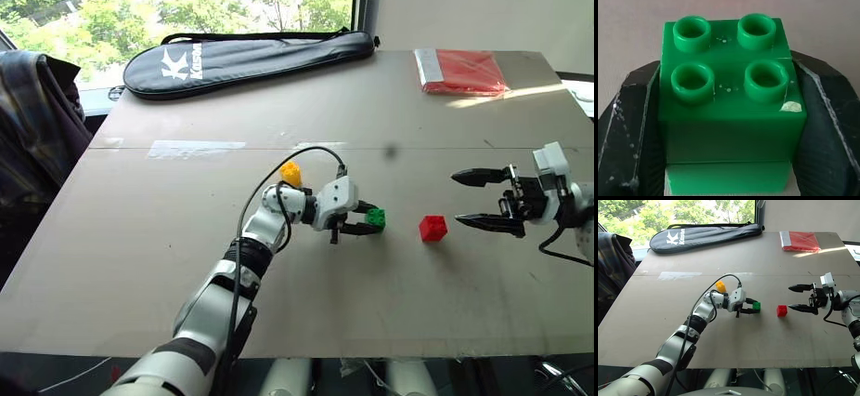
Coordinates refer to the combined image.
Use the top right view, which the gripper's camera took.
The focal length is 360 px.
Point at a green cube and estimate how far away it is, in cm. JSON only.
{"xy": [727, 103], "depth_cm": 7.5}
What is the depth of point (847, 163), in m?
0.06
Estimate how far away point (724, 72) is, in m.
0.08
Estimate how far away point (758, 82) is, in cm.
7.9
